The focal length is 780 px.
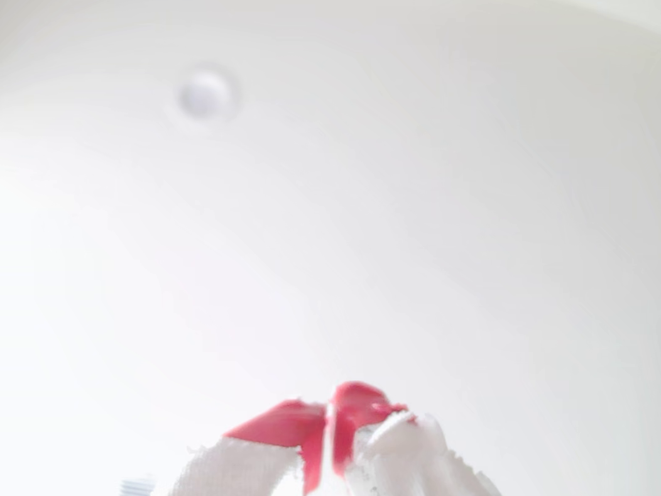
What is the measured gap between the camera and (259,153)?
1.542ft

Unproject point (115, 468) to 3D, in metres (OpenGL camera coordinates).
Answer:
(-0.125, -0.132, -0.432)

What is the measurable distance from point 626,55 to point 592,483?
0.303 m

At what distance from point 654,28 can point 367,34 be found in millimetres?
232

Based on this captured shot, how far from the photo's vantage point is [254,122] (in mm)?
472

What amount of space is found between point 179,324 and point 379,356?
0.120 metres

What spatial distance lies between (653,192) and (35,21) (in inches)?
17.27

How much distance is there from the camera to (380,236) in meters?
0.470

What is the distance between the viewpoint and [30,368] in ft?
1.430

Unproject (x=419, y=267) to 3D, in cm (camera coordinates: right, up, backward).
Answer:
(5.4, -1.2, -47.0)

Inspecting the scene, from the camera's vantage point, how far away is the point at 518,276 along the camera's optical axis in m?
0.476

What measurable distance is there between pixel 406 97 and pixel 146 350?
0.225 metres

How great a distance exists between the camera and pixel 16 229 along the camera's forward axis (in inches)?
17.64

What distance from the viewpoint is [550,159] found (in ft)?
1.612

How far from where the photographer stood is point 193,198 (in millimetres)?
462

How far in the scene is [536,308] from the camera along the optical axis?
47.4 centimetres

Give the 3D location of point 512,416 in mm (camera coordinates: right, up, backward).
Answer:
(115, -104, -462)

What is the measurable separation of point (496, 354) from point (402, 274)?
0.255 ft
